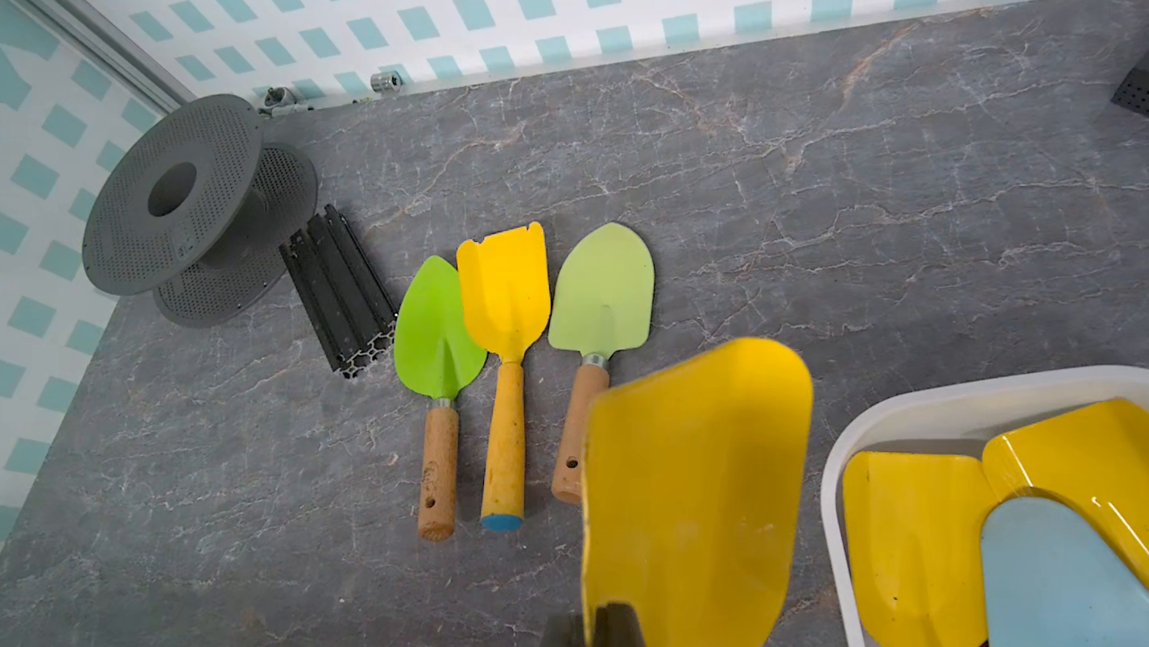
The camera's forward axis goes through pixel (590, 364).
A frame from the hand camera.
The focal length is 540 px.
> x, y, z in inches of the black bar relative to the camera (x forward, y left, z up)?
(17.6, 8.1, 1.8)
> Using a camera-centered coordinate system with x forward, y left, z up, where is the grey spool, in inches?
(19.9, 15.0, 5.2)
